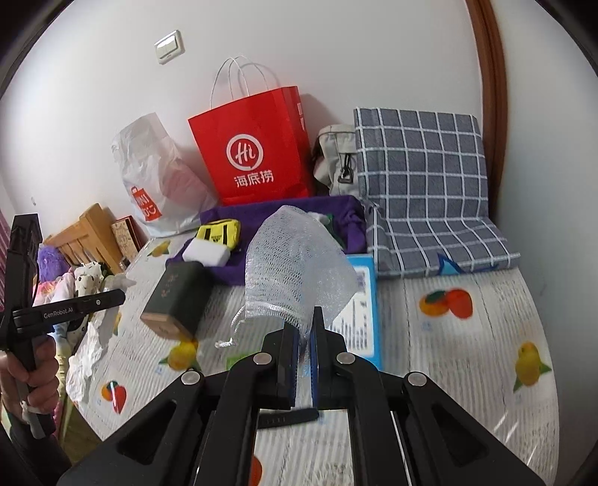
camera-to-checked pillow located at (422, 180) distance: 0.36 m
more remote of the point at (303, 104) and the point at (276, 426): the point at (303, 104)
further back: the point at (308, 77) or the point at (163, 257): the point at (163, 257)
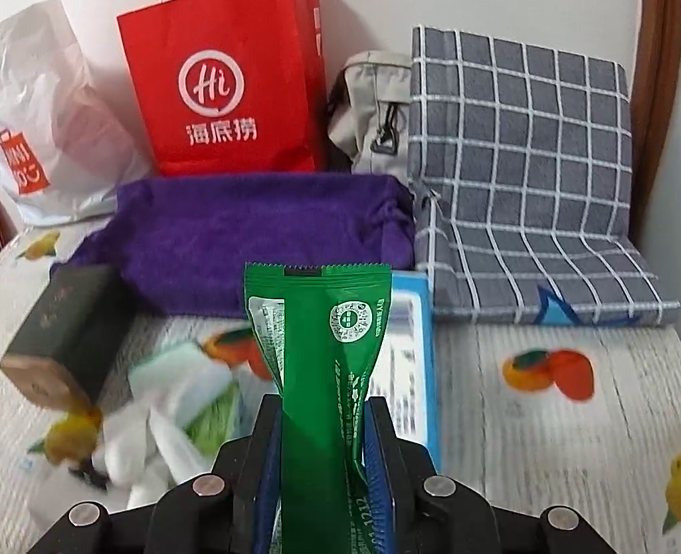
camera-to-green packet located at (323, 382) distance: 0.12 m
more remote of the point at (25, 234) and the point at (223, 70): the point at (25, 234)
further back: the point at (498, 487) or the point at (72, 284): the point at (72, 284)
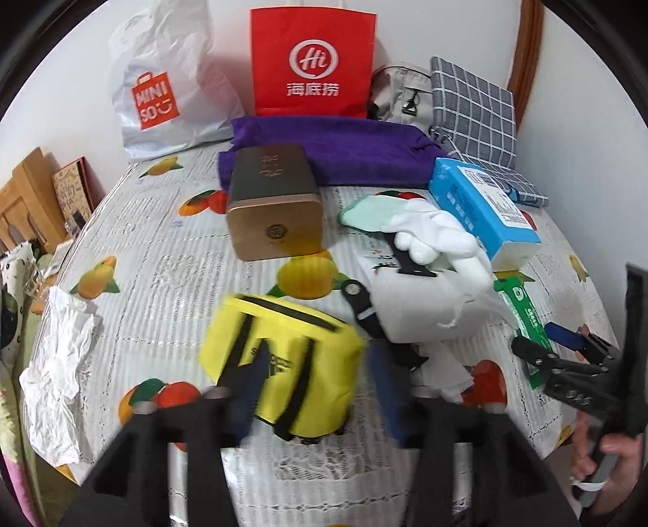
camera-to-point at (136, 242) distance: 0.24 m
more remote of the point at (519, 275) and the point at (181, 284): the point at (519, 275)
further back: the point at (503, 414) or the point at (416, 311): the point at (416, 311)
